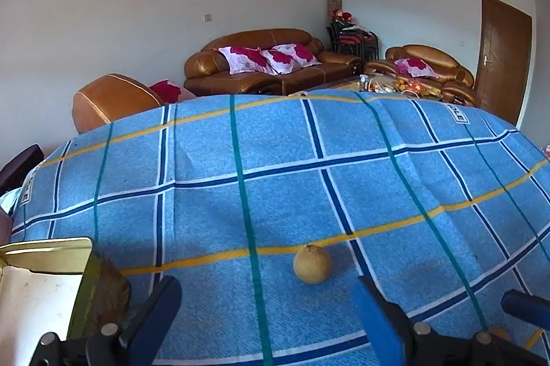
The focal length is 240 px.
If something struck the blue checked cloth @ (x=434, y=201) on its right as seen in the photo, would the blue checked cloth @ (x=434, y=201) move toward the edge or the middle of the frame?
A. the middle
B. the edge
A
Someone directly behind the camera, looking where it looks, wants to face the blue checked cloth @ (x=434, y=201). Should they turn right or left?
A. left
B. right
B
